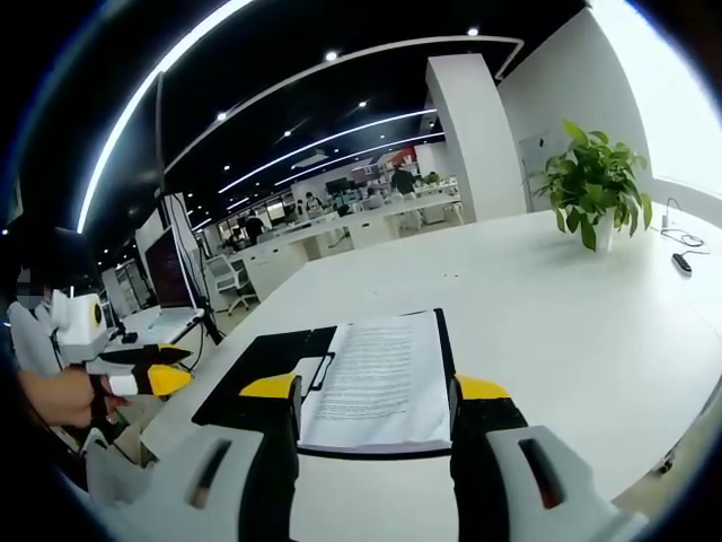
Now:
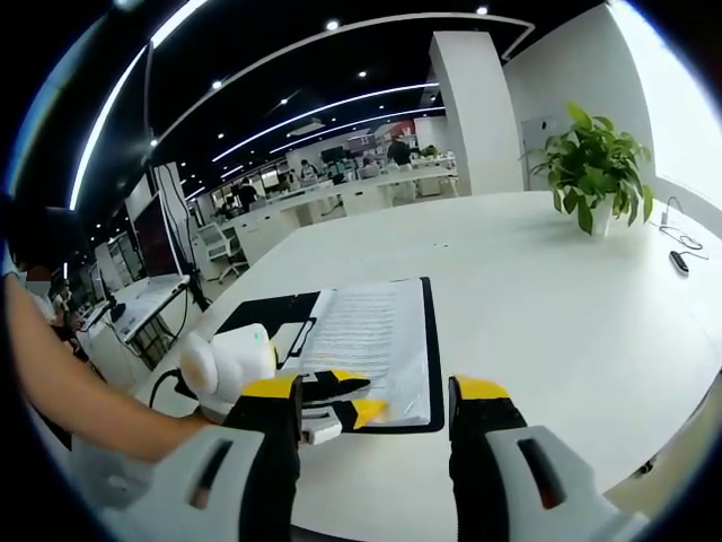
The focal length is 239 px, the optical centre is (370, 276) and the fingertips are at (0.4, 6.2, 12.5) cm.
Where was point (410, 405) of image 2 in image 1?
[431, 430]
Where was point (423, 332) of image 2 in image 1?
[440, 362]
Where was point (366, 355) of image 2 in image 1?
[386, 385]
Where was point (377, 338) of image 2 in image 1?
[396, 369]
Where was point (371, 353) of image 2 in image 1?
[391, 384]
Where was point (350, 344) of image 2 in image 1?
[370, 377]
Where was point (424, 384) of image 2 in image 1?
[444, 411]
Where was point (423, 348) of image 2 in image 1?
[441, 377]
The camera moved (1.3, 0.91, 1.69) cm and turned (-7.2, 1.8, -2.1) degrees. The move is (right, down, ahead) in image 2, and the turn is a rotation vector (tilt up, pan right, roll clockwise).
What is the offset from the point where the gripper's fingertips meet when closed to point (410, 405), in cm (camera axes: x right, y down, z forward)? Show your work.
In image 1: (431, 430)
Lens distortion: too large to triangulate
Estimated depth ≈ 22.6 cm
Right of the camera ≈ 4.3 cm
Down from the camera ≈ 13.8 cm
From the fingertips = (right, down, depth) − fingertips = (4.3, 13.8, 22.6) − (0.4, 6.2, 12.5) = (3.9, 7.6, 10.1) cm
Is that point where the fingertips would close? no
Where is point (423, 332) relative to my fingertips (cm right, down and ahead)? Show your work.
In image 1: (440, 362)
Lens distortion: small
Without the rotation = (440, 362) rotated by (7.2, -1.8, 2.1) degrees = (427, 331)
Shift in x = 427 − 423 = 4 px, too small to triangulate
Estimated depth ≈ 33.1 cm
Right of the camera ≈ 7.7 cm
Down from the camera ≈ 8.1 cm
From the fingertips = (right, down, depth) − fingertips = (7.7, 8.1, 33.1) − (0.4, 6.2, 12.5) = (7.3, 1.9, 20.6) cm
Is that point where the fingertips would close? no
